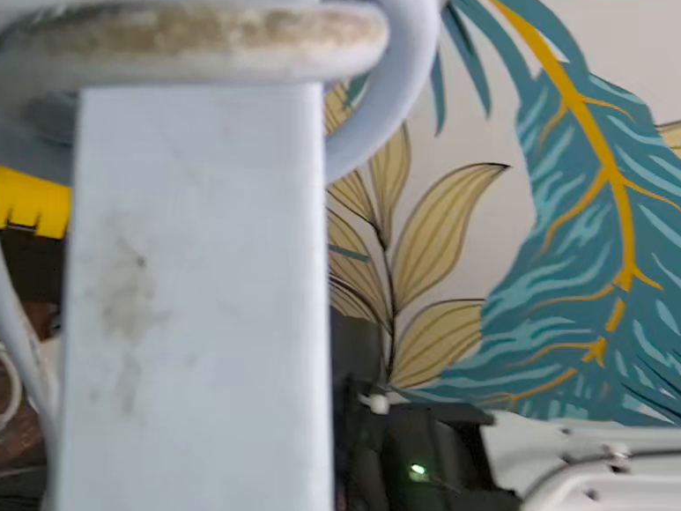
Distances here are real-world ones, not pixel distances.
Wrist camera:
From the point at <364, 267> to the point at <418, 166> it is 15.0 cm.
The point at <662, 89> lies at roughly 64.8 cm from the camera.
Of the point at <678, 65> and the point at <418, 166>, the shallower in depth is the point at <678, 65>.
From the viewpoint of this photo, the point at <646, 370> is 76.4 cm away.
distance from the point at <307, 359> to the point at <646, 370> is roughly 77.3 cm
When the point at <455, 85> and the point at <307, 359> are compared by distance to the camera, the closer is the point at <307, 359>.
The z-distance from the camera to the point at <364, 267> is 82.2 cm.
